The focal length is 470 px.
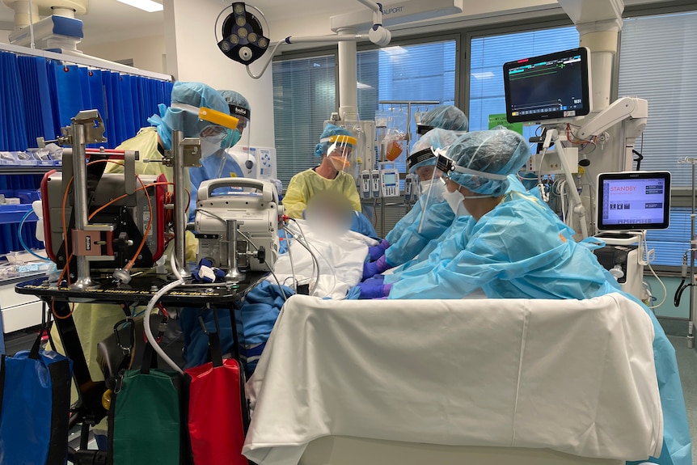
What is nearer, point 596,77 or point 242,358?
point 242,358

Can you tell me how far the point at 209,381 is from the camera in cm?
125

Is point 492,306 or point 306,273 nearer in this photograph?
point 492,306

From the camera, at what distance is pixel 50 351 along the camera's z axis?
140cm

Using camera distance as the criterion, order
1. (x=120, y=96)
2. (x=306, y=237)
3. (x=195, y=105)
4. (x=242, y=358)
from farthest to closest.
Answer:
1. (x=120, y=96)
2. (x=306, y=237)
3. (x=195, y=105)
4. (x=242, y=358)

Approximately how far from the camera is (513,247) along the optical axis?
1578mm

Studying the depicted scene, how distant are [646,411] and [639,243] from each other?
5.80 feet

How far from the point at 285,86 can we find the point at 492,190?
4.70m

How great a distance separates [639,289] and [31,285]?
3.10 m

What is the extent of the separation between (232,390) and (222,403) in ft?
0.14

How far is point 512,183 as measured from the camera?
208 centimetres

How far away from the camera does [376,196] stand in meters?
3.56

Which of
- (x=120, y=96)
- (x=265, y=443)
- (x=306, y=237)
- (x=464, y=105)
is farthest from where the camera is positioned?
(x=464, y=105)

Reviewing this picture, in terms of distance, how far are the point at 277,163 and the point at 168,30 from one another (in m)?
2.20

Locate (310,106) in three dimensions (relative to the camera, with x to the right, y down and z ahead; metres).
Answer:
(-0.50, -1.63, 6.00)

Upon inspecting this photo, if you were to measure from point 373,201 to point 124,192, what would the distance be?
8.67 ft

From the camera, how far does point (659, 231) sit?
14.4ft

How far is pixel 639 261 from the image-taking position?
8.83ft

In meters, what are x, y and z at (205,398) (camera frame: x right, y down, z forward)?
(-0.38, 0.44, 1.24)

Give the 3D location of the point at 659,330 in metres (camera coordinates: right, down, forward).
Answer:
(1.10, 0.35, 1.65)

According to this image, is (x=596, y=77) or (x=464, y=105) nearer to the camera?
(x=596, y=77)

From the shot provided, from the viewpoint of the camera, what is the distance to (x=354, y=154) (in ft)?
11.0

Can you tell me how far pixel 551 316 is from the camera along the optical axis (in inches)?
48.4
